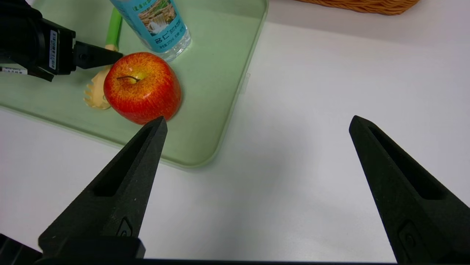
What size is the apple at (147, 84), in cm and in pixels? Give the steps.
Actual size ≈ 7.4 cm
Opposite edges: (127, 118), (162, 59)
Apparent size = sqrt((162 - 127)^2 + (118 - 59)^2) = 69 px
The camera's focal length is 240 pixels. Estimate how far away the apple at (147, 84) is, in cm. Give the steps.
Distance from the camera = focal length * actual size / apparent size = 240 * 7.4 / 69 = 25.7 cm
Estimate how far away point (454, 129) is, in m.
0.256
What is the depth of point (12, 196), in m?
0.302
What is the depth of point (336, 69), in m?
0.295
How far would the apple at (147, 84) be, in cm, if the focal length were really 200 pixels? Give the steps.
Distance from the camera = focal length * actual size / apparent size = 200 * 7.4 / 69 = 21.4 cm
